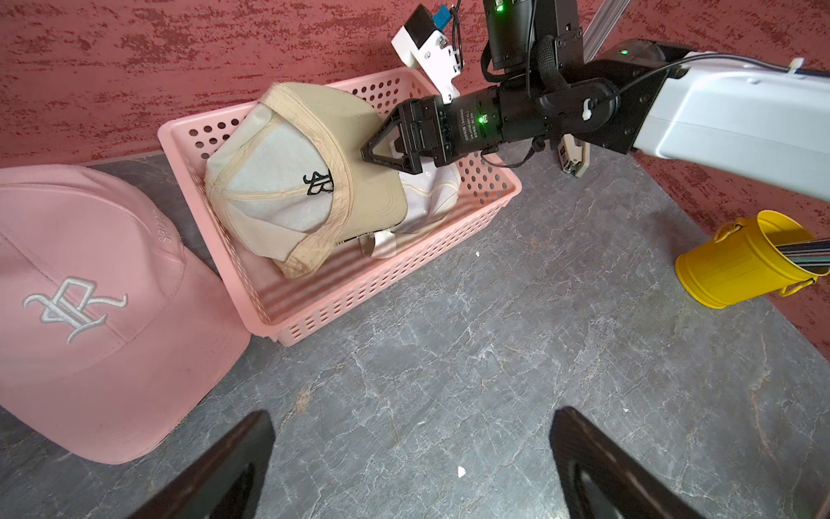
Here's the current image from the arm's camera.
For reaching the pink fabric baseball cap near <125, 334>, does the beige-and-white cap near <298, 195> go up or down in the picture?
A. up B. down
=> B
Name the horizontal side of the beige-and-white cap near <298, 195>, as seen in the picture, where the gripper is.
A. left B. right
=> B
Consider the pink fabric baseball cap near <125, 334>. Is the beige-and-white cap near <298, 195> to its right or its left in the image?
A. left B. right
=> B
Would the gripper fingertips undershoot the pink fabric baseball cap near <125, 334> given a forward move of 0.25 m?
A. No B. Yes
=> A
